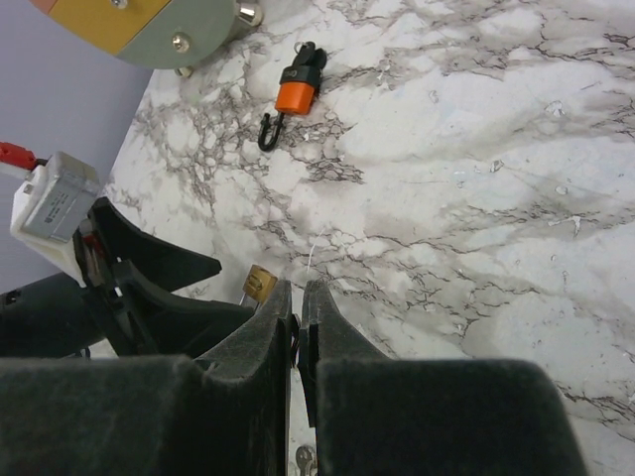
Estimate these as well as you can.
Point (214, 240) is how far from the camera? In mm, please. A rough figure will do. approximately 430 millimeters
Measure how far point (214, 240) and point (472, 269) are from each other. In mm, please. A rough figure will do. approximately 283 millimeters
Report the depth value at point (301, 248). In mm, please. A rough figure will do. approximately 342 millimeters
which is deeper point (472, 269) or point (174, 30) point (174, 30)
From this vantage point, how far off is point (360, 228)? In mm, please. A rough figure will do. approximately 306 millimeters
